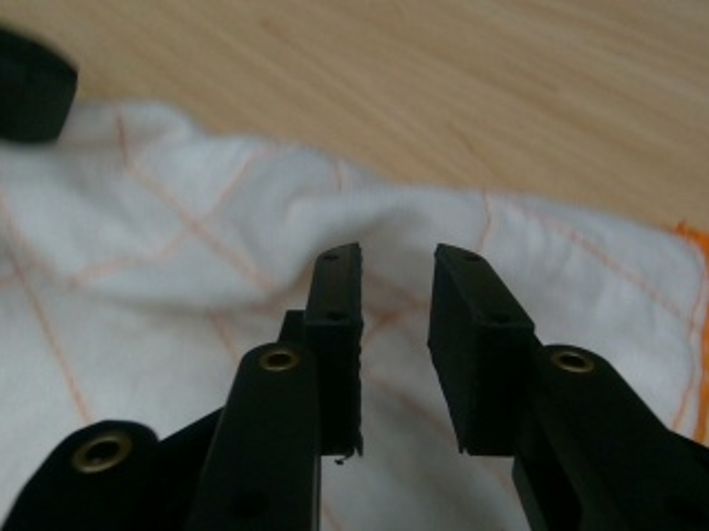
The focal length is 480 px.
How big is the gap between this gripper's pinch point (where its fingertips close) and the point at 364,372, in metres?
0.05

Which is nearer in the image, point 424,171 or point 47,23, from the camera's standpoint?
point 424,171

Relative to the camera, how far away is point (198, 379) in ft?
0.48

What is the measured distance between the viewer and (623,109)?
0.23 meters

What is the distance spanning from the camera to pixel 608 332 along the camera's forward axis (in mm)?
161

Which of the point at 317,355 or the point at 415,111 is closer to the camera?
the point at 317,355

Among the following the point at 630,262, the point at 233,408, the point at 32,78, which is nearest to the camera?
the point at 233,408

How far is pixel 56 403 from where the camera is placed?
14.1cm

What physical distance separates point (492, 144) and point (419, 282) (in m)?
0.08

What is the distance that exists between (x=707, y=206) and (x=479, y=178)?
9.2 cm

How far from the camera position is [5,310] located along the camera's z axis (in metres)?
0.16

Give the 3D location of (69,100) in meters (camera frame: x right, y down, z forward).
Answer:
(-0.078, -0.045, 0.129)

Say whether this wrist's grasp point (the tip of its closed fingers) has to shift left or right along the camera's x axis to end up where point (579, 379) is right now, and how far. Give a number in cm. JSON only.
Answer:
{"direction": "right", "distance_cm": 2.3}

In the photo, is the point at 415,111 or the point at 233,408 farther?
the point at 415,111

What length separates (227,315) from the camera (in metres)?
0.16

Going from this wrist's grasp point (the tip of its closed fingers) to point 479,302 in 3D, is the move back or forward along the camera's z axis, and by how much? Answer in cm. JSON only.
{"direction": "back", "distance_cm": 3.5}

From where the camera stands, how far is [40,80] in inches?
4.76

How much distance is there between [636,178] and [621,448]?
181mm

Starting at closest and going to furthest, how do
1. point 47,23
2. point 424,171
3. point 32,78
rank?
point 32,78
point 424,171
point 47,23

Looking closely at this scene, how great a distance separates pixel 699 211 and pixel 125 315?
22.0 cm

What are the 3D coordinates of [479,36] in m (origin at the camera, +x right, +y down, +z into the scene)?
(0.065, -0.120, 0.252)

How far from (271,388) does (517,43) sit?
0.25 meters

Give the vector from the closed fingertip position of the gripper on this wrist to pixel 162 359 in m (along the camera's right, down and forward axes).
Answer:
(-0.068, 0.021, 0.037)

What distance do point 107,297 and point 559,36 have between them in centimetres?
25.1

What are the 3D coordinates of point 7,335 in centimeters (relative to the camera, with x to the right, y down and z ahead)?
(-11.2, 2.3, 15.2)

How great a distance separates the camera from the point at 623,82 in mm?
236

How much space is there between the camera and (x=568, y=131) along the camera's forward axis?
215mm
